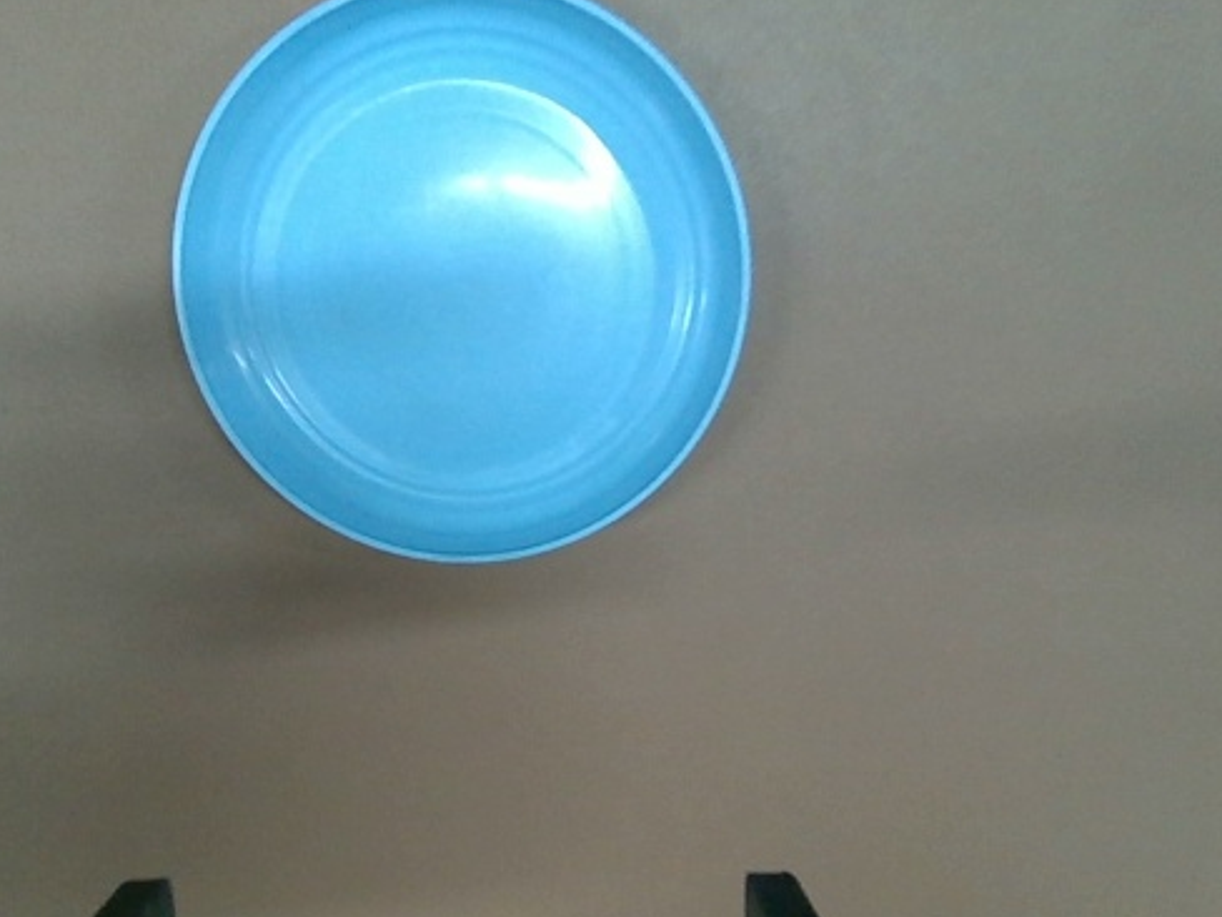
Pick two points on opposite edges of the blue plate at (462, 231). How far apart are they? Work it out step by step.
True span ≈ 19.6 cm
Opposite edges: (174, 265), (749, 265)
Span in pixels = 749 − 174 = 575 px
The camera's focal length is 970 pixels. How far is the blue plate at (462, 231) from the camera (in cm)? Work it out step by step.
Distance from the camera = focal length × true span / span in pixels = 970 × 19.6 / 575 = 33.1 cm
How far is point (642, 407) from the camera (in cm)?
36.3
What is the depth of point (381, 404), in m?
0.366
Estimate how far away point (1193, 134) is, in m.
0.343
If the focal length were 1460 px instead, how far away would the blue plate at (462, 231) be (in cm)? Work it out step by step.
Distance from the camera = focal length × true span / span in pixels = 1460 × 19.6 / 575 = 49.8 cm
